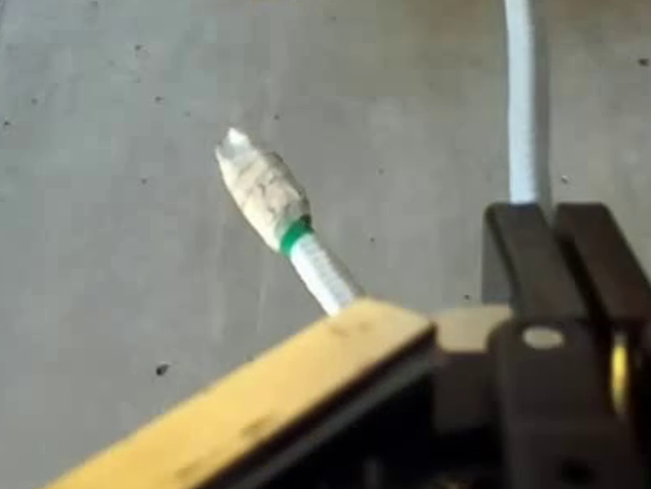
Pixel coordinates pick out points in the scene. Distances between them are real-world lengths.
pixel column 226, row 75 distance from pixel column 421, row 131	0.16 metres
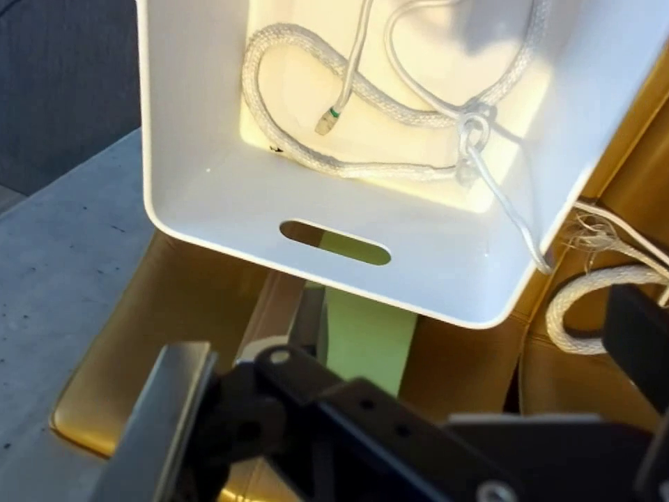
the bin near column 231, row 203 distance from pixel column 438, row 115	0.20 metres
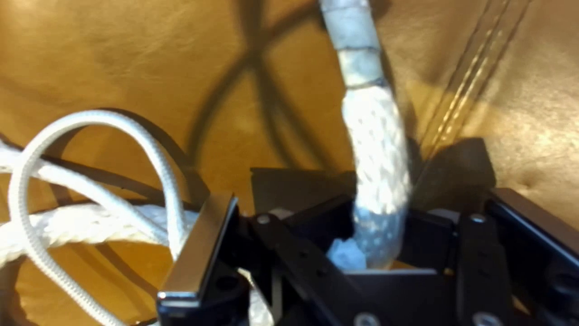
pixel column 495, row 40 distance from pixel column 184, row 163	0.14 metres
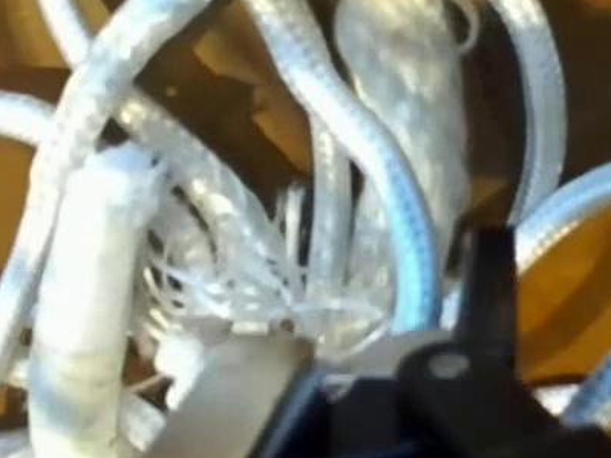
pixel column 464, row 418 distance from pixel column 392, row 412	0.01 metres
